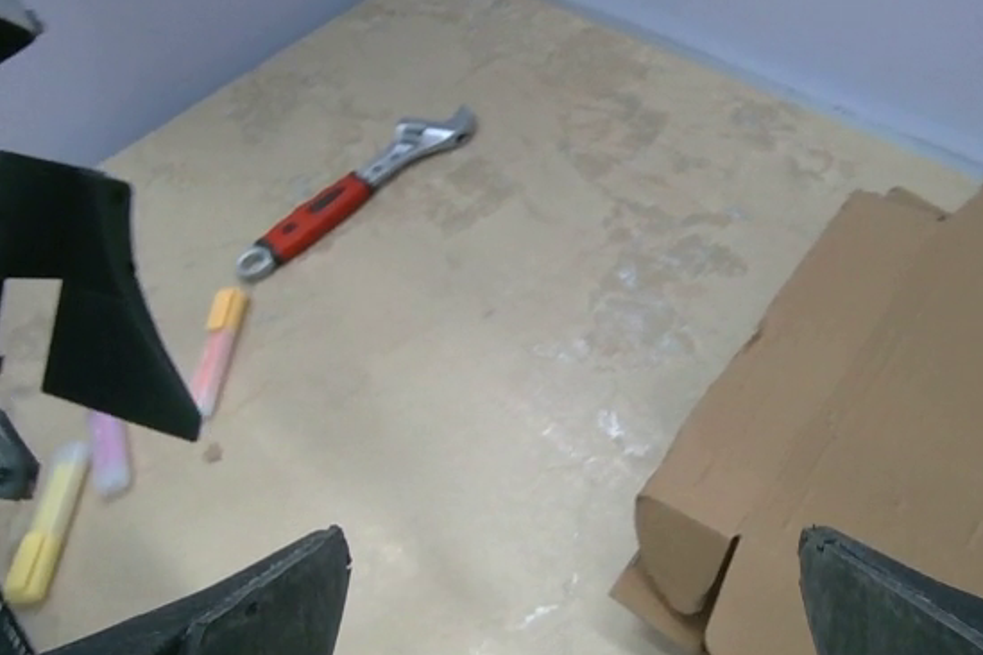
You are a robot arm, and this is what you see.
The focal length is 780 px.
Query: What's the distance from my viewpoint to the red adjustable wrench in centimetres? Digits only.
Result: 70.8
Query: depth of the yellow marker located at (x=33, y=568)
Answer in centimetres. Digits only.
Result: 50.6
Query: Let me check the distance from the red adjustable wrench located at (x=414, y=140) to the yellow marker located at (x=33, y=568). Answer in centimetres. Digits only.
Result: 44.9
